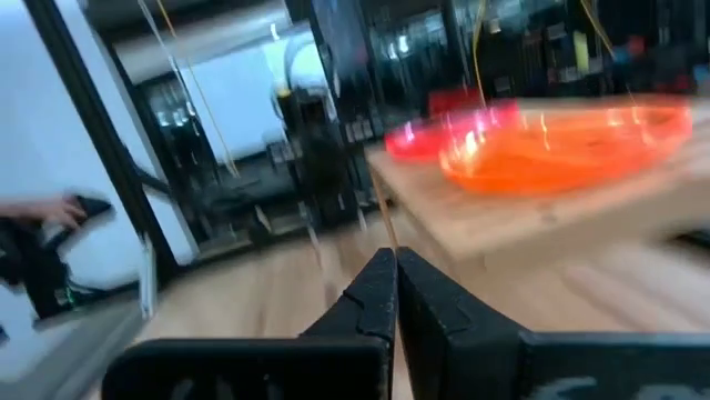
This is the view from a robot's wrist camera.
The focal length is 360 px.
**The point at (495, 173) — depth? Measure in inches. Tell me briefly.**
9.3 inches or so.

**What's the range from the camera to the point at (515, 97)? Measure in inches. Tell me briefly.**
Close to 92.6 inches.

**what's the real distance the point at (515, 97) to the point at (372, 318)
Measure in inches. Tell me briefly.**
Roughly 102.3 inches in a straight line.

**distance camera the point at (685, 181)
Measure in inches. Tell me briefly.**
Close to 7.2 inches.

**Is the point at (641, 121) more remote from the camera than the point at (372, 318)?**
yes

